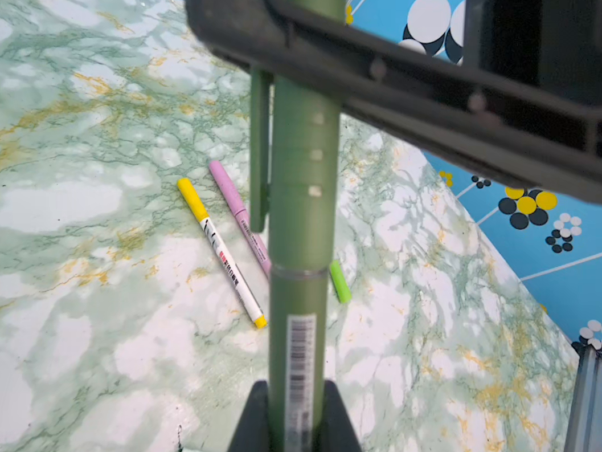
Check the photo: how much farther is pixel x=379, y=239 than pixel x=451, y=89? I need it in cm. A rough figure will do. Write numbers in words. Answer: Forty-two centimetres.
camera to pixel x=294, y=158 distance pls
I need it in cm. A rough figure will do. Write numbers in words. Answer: Six centimetres.
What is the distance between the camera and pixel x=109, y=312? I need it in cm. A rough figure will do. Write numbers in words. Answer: Twenty-seven centimetres.
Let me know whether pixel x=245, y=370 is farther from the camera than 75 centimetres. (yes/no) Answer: No.
